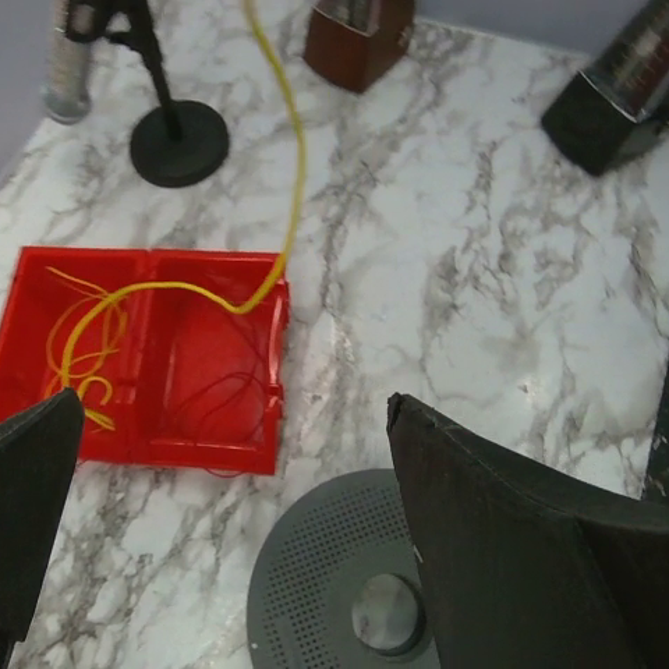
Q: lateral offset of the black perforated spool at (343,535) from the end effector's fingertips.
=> 69 millimetres to the right
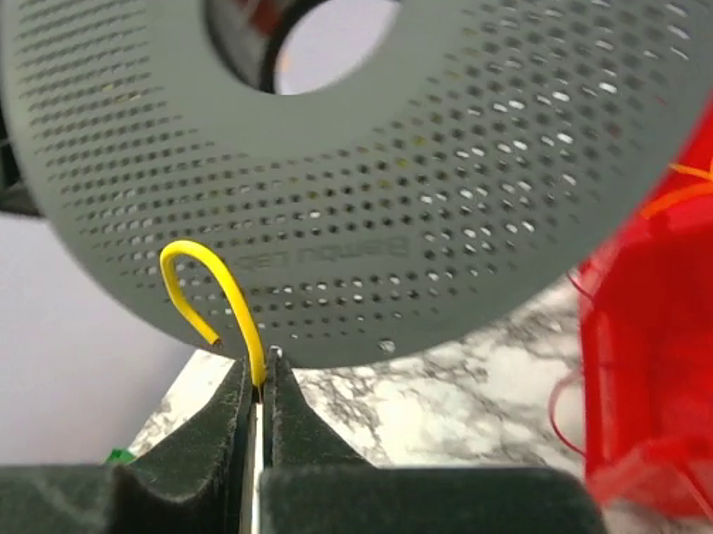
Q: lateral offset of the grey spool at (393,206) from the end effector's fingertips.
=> 33 millimetres to the right
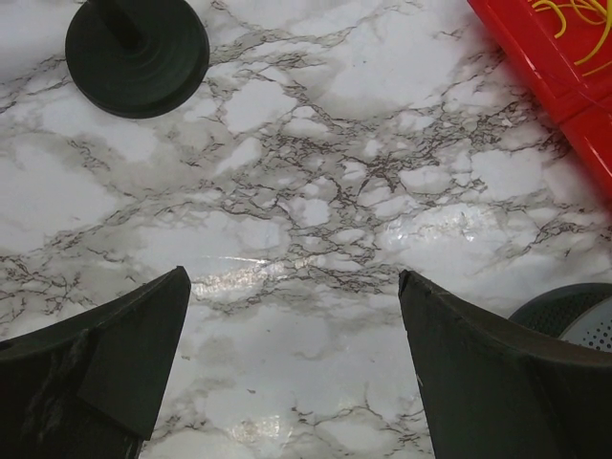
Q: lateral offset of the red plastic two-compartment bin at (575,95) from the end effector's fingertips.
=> 197 millimetres to the right
